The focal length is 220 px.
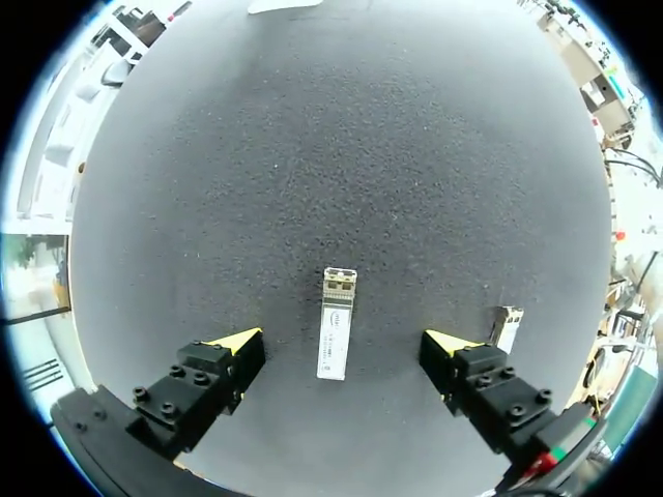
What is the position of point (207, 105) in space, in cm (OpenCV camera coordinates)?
(-9.2, -10.2, 10.2)

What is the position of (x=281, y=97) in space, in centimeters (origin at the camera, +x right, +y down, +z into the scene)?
(-3.6, -9.2, 10.1)

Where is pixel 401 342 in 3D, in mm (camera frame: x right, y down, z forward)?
(30, 44, 99)

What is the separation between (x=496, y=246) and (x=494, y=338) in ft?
0.17

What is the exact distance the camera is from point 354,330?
9.9cm

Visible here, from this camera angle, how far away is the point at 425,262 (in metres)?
0.10

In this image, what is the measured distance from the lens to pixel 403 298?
9.9 cm

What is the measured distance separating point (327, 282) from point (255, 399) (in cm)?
8.7

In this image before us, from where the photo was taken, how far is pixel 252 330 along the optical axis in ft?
0.31

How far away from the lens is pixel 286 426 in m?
0.10

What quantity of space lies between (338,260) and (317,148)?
5.7 cm

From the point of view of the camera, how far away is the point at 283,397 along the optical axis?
10.0 centimetres

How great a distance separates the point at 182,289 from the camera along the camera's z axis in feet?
0.33

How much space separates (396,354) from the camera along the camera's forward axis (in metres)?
0.10

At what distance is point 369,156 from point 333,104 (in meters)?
0.04

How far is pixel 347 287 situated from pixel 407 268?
0.03 meters

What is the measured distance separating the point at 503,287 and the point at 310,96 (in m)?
0.15

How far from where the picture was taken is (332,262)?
100 millimetres
